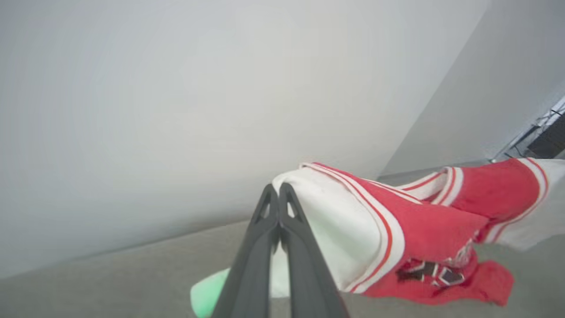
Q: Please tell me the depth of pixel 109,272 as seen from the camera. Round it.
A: The camera is 25 cm from pixel 109,272.
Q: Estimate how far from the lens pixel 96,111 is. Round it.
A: It's about 29 cm away.
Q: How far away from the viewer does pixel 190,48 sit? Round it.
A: Its depth is about 28 cm.
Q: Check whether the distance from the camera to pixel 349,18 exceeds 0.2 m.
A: yes
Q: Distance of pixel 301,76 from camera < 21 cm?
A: no
